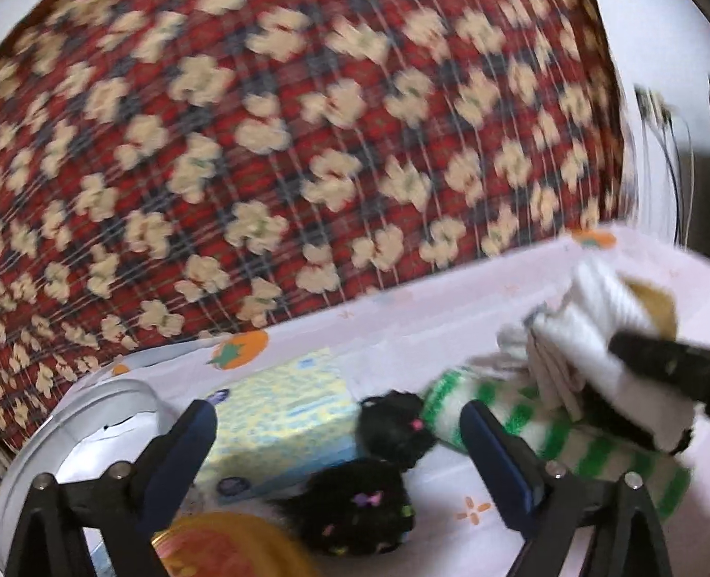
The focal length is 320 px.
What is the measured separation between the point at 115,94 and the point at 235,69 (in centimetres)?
16.9

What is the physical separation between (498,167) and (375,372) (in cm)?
34.5

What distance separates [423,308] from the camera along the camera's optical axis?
38.8 cm

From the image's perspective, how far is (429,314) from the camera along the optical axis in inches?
14.65

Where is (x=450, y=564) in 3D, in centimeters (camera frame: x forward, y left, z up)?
(11.6, -5.5, -14.6)

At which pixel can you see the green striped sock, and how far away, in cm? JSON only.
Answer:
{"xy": [556, 430], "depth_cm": 14.4}

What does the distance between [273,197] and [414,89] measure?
8.91 inches

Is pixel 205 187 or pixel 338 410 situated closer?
pixel 338 410

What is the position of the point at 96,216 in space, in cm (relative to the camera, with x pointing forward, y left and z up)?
(31.8, 34.9, 10.9)

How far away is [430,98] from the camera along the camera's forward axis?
349 millimetres

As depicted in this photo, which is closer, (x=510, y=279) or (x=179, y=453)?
(x=179, y=453)

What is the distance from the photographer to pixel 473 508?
146mm

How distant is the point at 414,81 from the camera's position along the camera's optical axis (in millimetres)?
332

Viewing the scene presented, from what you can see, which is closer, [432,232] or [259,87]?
[259,87]

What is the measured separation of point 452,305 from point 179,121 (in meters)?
0.41

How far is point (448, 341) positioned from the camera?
31.3 centimetres

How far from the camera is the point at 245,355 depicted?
1.303 ft

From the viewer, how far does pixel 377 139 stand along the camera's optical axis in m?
0.36
